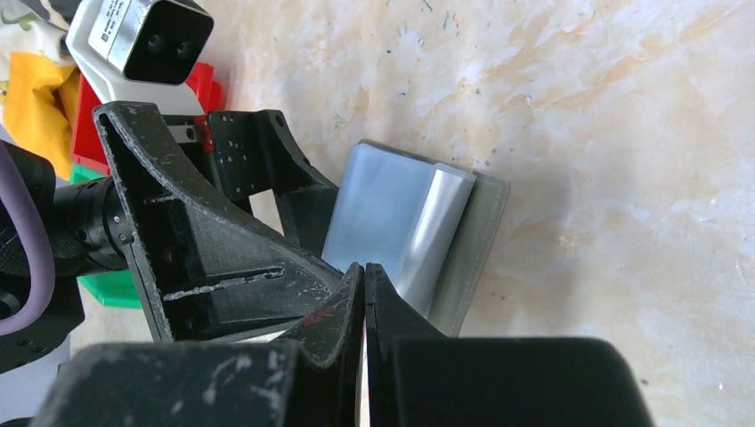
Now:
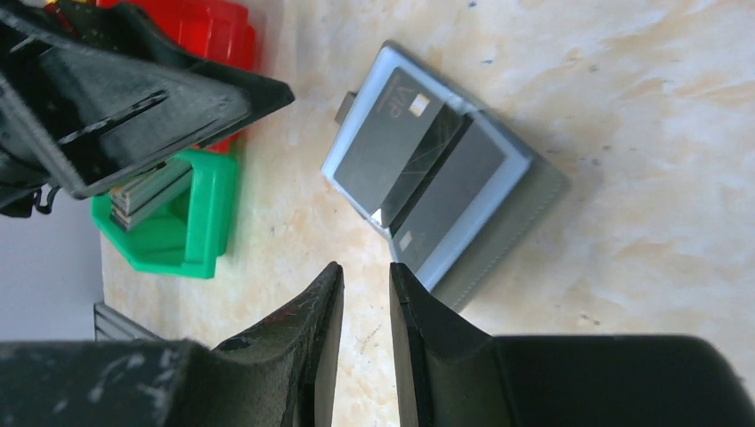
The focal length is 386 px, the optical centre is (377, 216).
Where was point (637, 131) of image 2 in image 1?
[514, 135]
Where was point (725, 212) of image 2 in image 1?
[580, 190]
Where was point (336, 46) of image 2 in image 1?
[287, 93]
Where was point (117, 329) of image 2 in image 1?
hidden
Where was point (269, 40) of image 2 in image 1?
[233, 93]
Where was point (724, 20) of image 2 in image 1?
[557, 50]
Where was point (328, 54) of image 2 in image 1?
[281, 100]
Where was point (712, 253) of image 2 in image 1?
[577, 224]
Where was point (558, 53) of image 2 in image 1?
[452, 82]
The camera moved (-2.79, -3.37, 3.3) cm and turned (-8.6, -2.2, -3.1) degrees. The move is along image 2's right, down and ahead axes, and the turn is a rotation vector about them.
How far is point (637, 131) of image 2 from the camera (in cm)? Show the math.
Match in image 1: (514, 135)
Lens distortion: small
With the camera's turn undone = (514, 135) rotated by (8.6, 2.2, 3.1) degrees = (543, 79)
Parallax in x = 543 − 637 = -94 px
Pixels from centre = 543 − 377 = 166 px
Depth = (focal length × move right − pixels from centre × move ahead) / parallax = (386 × (-2.79) − 166 × 3.3) / (-94) = (-1076.94 − 547.8) / (-94) = -1624.74 / (-94) = 17.3 cm
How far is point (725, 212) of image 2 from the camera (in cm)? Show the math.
Match in image 1: (580, 190)
Lens distortion: small
With the camera's turn undone = (580, 190) rotated by (8.6, 2.2, 3.1) degrees = (606, 142)
Parallax in x = 606 − 725 = -119 px
Pixels from centre = 606 − 377 = 229 px
Depth = (focal length × move right − pixels from centre × move ahead) / parallax = (386 × (-2.79) − 229 × 3.3) / (-119) = (-1076.94 − 755.7) / (-119) = -1832.64 / (-119) = 15.4 cm
